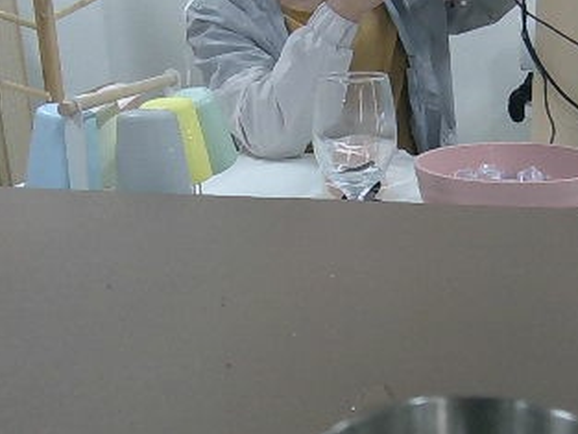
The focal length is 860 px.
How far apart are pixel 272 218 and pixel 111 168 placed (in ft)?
0.899

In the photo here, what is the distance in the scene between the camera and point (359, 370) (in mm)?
401

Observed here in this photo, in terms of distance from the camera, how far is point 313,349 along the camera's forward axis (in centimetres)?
42.4

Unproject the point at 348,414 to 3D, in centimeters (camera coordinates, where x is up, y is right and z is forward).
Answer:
(-8.4, 2.5, 35.9)

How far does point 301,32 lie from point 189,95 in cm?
44.0

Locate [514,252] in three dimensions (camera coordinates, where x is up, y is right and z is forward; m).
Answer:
(-0.023, 0.149, 0.559)

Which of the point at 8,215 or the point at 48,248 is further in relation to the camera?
the point at 8,215

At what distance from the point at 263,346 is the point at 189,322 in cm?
5.4

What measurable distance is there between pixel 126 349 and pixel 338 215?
0.267m

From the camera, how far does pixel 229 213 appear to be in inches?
26.82

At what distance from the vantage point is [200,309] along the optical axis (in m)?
0.486

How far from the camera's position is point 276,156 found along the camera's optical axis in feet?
4.666

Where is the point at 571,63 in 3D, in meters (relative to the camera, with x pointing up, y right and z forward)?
(0.211, 0.390, 1.178)

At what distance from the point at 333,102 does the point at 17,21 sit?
1.896 feet

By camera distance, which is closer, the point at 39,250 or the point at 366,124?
the point at 39,250

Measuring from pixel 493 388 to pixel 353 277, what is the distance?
6.32 inches

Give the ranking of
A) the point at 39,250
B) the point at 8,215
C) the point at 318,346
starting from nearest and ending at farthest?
1. the point at 318,346
2. the point at 39,250
3. the point at 8,215

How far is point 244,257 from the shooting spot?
57.1 cm

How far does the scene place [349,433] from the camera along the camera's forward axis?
0.119 metres

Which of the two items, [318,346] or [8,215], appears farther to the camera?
[8,215]

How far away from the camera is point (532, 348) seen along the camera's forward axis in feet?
1.356

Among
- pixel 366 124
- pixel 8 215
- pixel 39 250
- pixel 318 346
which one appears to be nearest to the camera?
pixel 318 346

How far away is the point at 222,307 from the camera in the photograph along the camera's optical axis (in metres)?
0.484
